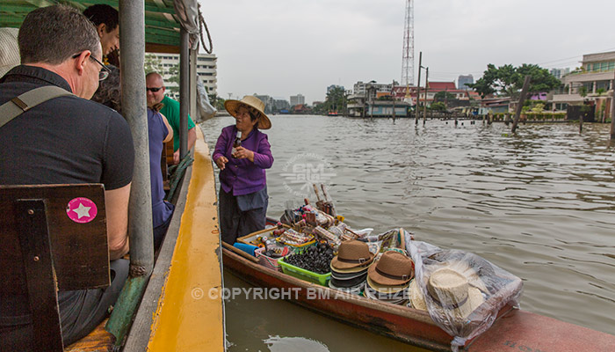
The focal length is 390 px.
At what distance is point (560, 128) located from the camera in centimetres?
3222

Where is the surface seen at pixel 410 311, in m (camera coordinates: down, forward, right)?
(1.09, 3.15, 0.83)

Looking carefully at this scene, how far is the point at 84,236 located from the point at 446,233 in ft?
20.4

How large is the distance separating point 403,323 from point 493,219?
493cm

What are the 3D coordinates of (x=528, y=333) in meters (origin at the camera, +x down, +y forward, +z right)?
(1.24, 3.10, 1.74)

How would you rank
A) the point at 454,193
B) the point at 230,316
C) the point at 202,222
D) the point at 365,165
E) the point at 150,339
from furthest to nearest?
the point at 365,165
the point at 454,193
the point at 230,316
the point at 202,222
the point at 150,339

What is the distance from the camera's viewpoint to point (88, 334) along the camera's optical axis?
5.65 ft

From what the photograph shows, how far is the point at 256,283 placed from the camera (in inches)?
170

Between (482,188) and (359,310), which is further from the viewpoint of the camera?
(482,188)

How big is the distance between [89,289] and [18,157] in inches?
22.3

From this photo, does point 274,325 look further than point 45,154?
Yes

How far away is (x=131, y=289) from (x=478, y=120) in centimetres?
6362

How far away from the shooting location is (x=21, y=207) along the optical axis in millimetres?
1210

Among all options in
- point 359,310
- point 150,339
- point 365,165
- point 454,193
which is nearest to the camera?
point 150,339

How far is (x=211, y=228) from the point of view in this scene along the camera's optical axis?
108 inches

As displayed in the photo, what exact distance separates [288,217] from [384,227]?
2.58 m

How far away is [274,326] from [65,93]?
10.4 feet

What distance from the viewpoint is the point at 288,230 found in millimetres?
4664

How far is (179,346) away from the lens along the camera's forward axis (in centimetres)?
163

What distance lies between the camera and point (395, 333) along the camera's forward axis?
3289 mm

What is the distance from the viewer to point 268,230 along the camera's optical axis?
4.91 meters

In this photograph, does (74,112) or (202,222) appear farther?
(202,222)

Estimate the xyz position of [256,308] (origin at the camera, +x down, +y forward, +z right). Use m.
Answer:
(1.43, 4.23, -0.54)
